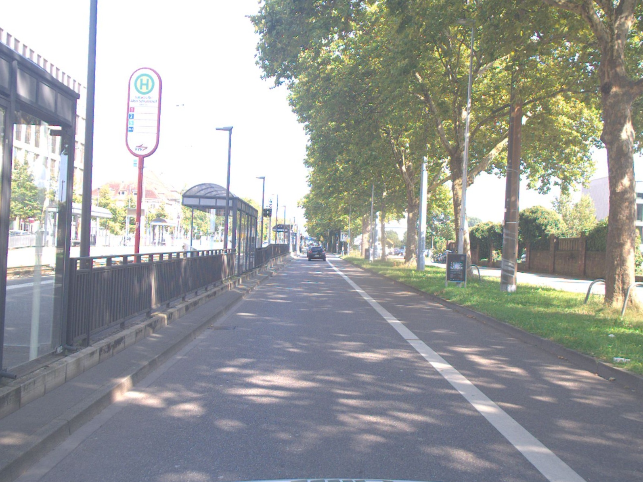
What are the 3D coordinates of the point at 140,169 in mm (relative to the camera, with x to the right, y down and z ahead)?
(-2890, -1095, 10342)

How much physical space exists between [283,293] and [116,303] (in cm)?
1310

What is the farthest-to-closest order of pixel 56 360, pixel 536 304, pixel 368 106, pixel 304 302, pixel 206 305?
pixel 368 106, pixel 304 302, pixel 536 304, pixel 206 305, pixel 56 360

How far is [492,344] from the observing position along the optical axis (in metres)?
10.6

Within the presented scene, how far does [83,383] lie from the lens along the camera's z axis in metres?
6.40

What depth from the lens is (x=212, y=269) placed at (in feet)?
54.1

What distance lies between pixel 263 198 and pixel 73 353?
29368mm

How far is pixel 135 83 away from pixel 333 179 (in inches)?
1949

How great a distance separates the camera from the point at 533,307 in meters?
15.8

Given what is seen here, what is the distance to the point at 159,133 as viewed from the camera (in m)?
10.4

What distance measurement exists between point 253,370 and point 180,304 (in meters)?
5.12

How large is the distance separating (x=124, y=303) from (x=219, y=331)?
3.49 m

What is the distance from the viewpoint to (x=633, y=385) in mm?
7477

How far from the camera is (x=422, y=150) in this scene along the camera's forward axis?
3430 cm

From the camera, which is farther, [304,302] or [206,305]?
[304,302]

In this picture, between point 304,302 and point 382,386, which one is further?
point 304,302

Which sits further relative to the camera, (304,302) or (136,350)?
(304,302)

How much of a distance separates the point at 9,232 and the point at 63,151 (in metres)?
1.48

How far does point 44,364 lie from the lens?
6178 millimetres

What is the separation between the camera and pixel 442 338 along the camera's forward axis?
438 inches

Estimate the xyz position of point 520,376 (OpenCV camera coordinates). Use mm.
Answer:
(2404, 1564, 7926)

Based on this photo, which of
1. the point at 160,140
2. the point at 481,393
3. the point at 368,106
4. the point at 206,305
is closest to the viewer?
the point at 481,393

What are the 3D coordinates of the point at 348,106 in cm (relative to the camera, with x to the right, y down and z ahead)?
(130, -614, 3113)
